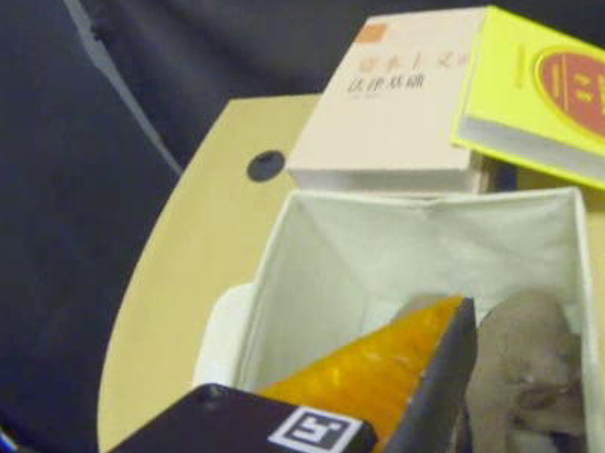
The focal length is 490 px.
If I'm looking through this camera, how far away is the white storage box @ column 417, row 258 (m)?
Looks like 0.337 meters.
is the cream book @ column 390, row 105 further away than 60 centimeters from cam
no
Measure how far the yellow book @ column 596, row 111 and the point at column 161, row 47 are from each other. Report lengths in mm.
approx 747 millimeters
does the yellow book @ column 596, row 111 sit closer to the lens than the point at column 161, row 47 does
yes
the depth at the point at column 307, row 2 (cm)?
Somewhere near 64.0 centimeters.
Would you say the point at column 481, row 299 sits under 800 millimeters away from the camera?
yes
